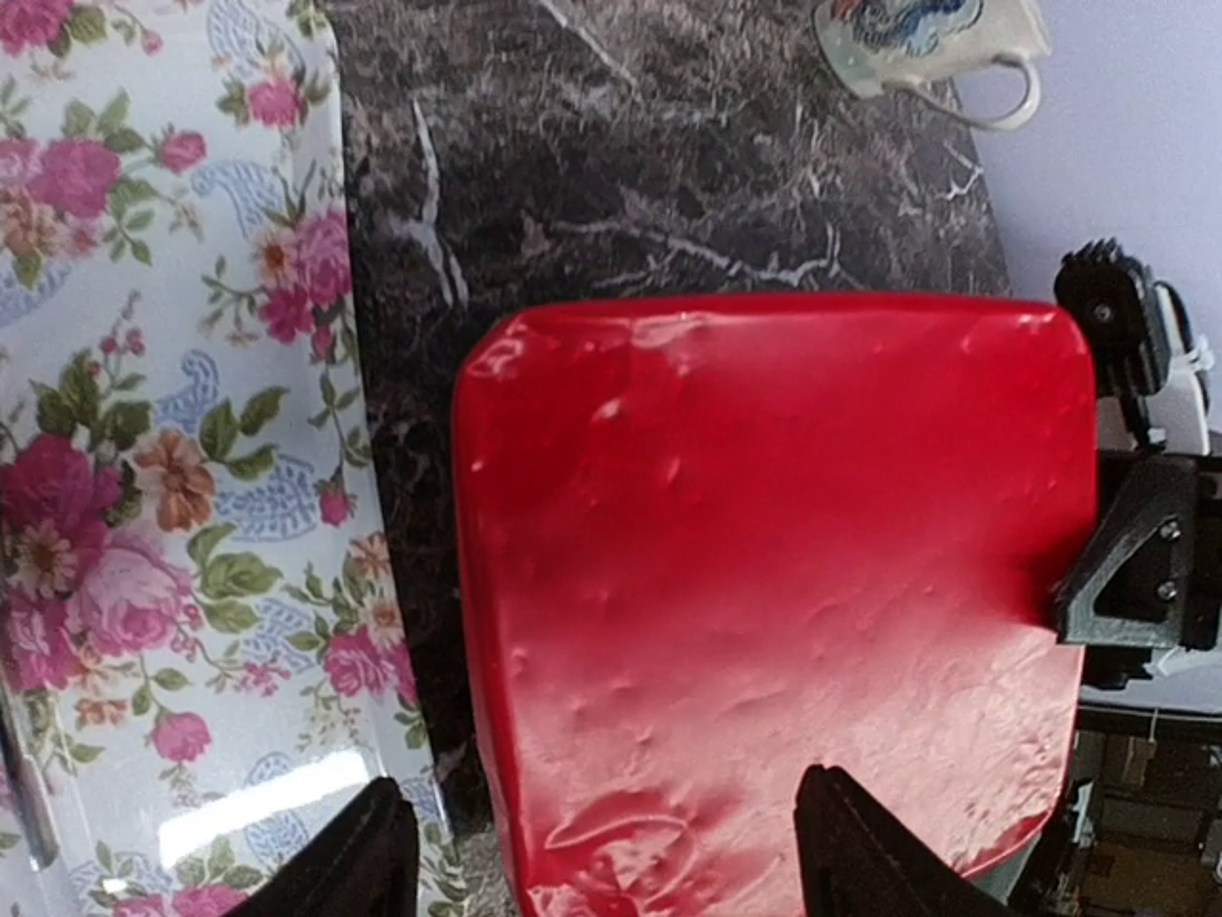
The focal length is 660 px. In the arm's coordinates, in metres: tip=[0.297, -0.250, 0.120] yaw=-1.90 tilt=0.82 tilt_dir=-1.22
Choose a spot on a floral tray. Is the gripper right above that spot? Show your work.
Floral tray: pixel (210, 679)
Where the gripper would land: (389, 683)
Offset right in the image ≈ -0.047 m
Offset up in the image ≈ 0.003 m
Image right, in the arm's axes = (cos(yaw), sin(yaw)) = (cos(-1.90), sin(-1.90)) = (-0.323, -0.946)
Image up, in the arm's axes = (-sin(yaw), cos(yaw)) = (0.946, -0.323)
Move = offset right · image right + offset up · image up = -0.047 · (-0.323, -0.946) + 0.003 · (0.946, -0.323) = (0.018, 0.043) m
New position = tip + move = (0.297, -0.250) + (0.018, 0.043) = (0.315, -0.207) m
Length of the move = √(0.018² + 0.043²) = 0.047 m
Lined up (within 0.02 m)? 0.047 ≥ 0.02, so no
